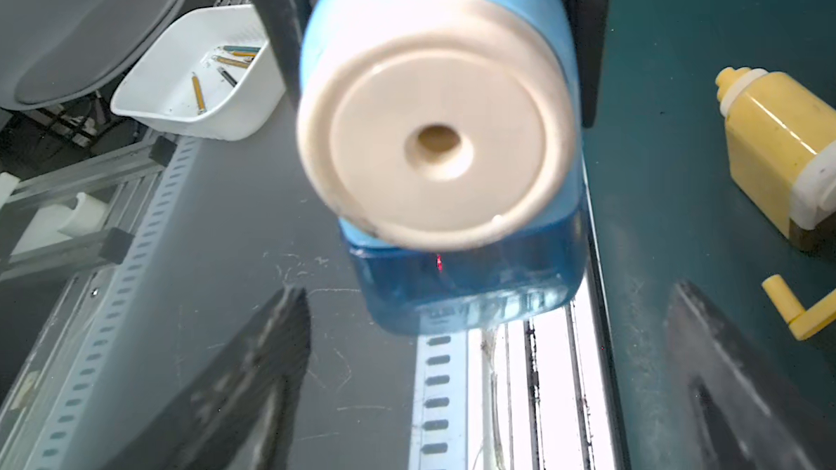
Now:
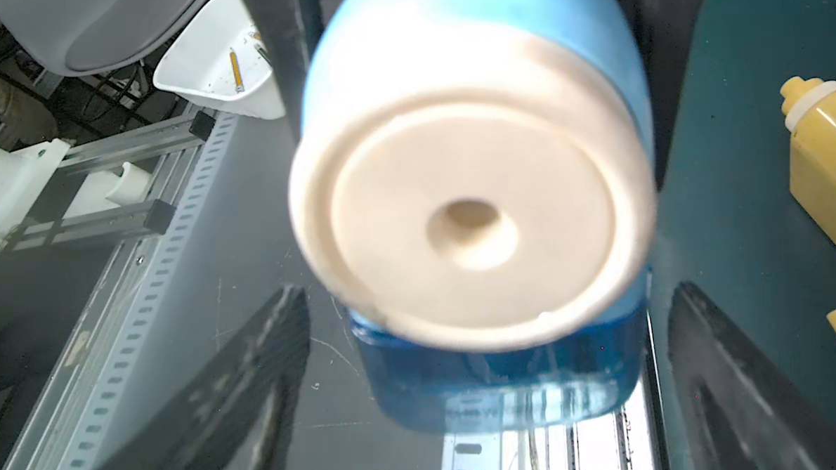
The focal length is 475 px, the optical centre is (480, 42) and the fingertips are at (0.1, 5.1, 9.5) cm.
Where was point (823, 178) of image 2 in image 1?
[754, 157]
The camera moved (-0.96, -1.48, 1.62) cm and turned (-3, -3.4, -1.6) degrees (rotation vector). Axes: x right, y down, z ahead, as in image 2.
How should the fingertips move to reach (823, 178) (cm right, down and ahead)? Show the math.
Match in image 1: (754, 157)
Lens distortion: small
With the camera's turn undone = (754, 157) rotated by (3, 3.4, 1.6) degrees = (786, 143)
Parallax in x = 786 - 823 = -37 px
Pixels from centre = 786 - 480 = 306 px
Depth = (focal length * move right - pixels from centre * move ahead) / parallax = (475 * (-0.96) - 306 * 1.62) / (-37) = (-456 - 495.72) / (-37) = -951.72 / (-37) = 25.7 cm
Right of the camera: about 18.5 cm
Down from the camera: about 6.9 cm
Offset = (right, down, depth) - fingertips = (18.5, 6.9, 25.7) - (0.1, 5.1, 9.5) = (18.4, 1.8, 16.2) cm
Is that point where the fingertips would close? no
